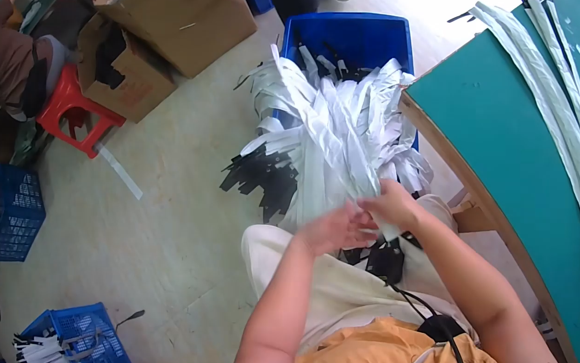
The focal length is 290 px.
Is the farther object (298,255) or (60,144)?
(60,144)

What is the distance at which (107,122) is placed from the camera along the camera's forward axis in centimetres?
134.8

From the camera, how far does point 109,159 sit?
136.7 cm

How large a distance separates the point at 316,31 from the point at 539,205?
96.2cm

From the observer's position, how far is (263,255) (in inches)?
23.02

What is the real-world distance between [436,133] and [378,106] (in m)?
0.287

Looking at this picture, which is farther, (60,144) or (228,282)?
(60,144)

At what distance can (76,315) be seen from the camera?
3.410 feet

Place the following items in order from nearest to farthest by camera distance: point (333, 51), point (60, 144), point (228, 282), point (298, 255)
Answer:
1. point (298, 255)
2. point (333, 51)
3. point (228, 282)
4. point (60, 144)

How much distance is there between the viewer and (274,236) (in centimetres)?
60.7

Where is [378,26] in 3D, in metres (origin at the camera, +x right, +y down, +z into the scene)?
(0.318, -0.583, 0.914)

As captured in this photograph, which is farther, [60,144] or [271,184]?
[60,144]

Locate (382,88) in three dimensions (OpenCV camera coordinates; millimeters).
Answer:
(264, -273, 764)

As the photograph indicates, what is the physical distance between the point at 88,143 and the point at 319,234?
5.161 feet

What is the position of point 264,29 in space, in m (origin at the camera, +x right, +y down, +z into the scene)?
(-0.147, -0.790, 1.333)

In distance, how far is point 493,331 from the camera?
0.259 meters

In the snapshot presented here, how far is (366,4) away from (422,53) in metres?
0.432

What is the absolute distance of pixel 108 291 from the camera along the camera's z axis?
1273mm

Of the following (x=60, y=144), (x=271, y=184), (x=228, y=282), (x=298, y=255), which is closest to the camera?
(x=298, y=255)

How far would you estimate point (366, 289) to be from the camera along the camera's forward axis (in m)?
0.486

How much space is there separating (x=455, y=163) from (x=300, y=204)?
361 millimetres

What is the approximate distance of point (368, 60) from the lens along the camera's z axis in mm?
1018

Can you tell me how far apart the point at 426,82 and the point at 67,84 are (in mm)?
1504
